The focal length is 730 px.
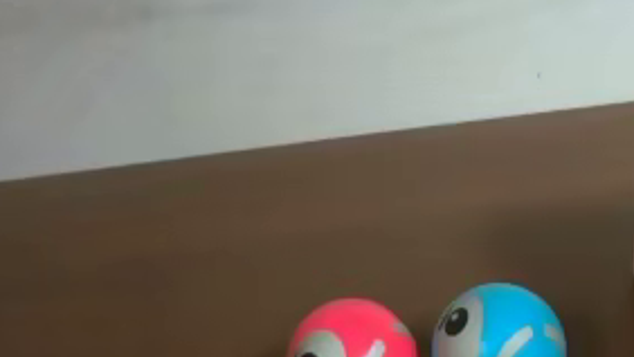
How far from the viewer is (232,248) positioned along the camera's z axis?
501 mm

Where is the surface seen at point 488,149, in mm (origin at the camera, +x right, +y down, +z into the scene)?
(137, -23, 570)

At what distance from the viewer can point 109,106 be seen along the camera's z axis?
0.637 meters

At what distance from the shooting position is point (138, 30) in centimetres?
60.8

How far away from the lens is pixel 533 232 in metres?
0.451

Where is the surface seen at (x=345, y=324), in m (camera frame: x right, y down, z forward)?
(0.012, 0.062, 0.310)

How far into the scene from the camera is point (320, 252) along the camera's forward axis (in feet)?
1.559

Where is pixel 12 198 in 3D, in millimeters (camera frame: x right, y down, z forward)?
(-235, 18, 632)

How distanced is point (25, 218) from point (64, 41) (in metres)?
0.139

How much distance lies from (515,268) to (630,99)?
0.893ft

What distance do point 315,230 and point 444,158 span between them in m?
0.130

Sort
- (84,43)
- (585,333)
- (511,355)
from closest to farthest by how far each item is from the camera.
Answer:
(511,355) → (585,333) → (84,43)

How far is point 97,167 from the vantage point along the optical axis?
662 mm

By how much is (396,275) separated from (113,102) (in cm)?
30.9

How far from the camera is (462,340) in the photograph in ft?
0.975

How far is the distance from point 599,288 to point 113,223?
0.351 m

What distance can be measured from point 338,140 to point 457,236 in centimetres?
20.0

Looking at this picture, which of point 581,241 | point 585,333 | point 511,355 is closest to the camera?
point 511,355

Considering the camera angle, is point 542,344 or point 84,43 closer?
point 542,344

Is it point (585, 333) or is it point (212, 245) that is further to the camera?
point (212, 245)

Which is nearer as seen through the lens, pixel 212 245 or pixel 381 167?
pixel 212 245

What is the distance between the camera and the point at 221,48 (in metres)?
0.610

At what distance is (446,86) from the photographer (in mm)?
612
